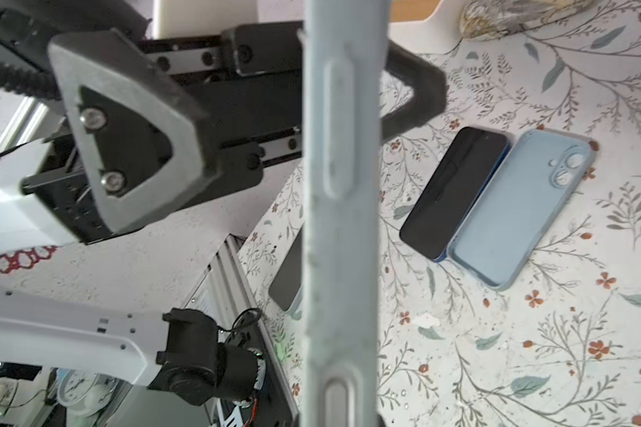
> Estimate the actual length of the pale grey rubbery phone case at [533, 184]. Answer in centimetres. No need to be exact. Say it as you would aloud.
fifteen centimetres
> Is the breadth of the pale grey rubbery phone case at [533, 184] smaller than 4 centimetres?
no
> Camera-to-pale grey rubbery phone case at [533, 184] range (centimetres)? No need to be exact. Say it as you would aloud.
thirty-eight centimetres
